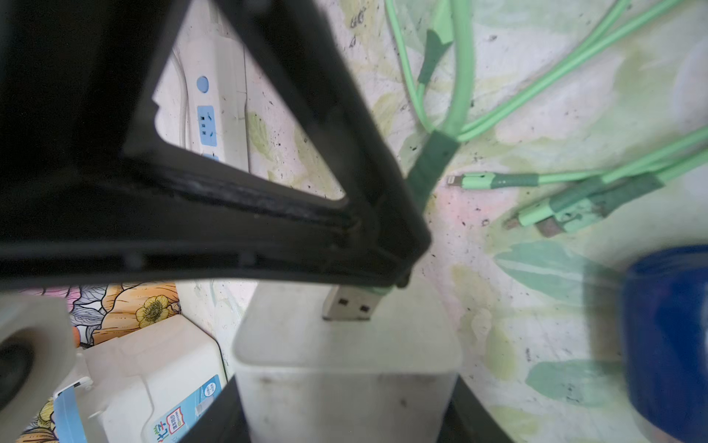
<question>the depth at the white cube charger seen at [344, 357]? Give it in millimetres.</question>
<answer>about 59 millimeters</answer>
<question>the depth at the spot at pixel [594, 49]? Give it in millimetres.</question>
<answer>about 93 millimeters</answer>
<question>the depth at the spot at pixel [495, 232]? Give it in millimetres.</question>
<answer>about 128 millimeters</answer>
<question>the depth at the spot at pixel [143, 380]? Give it in millimetres.</question>
<answer>about 342 millimeters</answer>
<question>the depth at the spot at pixel [447, 41]? Give it in millimetres.</question>
<answer>about 118 millimeters</answer>
